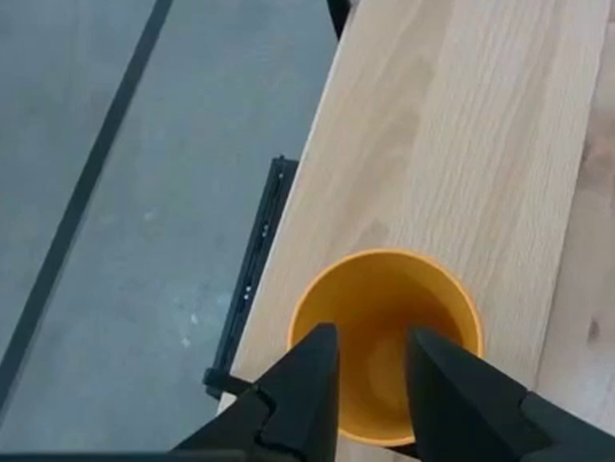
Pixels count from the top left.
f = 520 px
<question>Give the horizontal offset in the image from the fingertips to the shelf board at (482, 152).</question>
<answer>right by 4.0 in</answer>
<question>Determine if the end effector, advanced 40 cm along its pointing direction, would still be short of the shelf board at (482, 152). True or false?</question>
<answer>false</answer>
